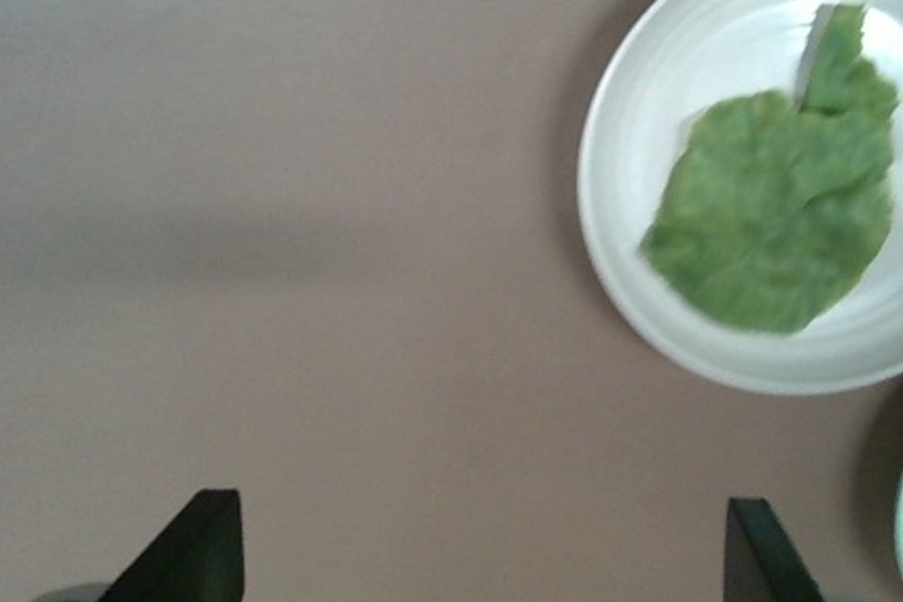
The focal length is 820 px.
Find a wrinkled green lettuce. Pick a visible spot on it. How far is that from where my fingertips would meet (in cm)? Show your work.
Where the fingertips would meet: at (485, 536), depth ≈ 16.4 cm
Wrinkled green lettuce: at (772, 221), depth ≈ 34.7 cm
Ahead = object depth − fingertip depth = 34.7 − 16.4 = 18.3 cm
Right of the fingertips ≈ 11.0 cm
Down from the fingertips ≈ -6.4 cm
Total distance = √(ahead² + right² + down²) = √(18.3² + 11.0² + (-6.4)²) = 22.3 cm
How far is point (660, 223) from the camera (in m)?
0.351
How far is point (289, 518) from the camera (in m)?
0.405
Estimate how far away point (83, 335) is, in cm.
37.5
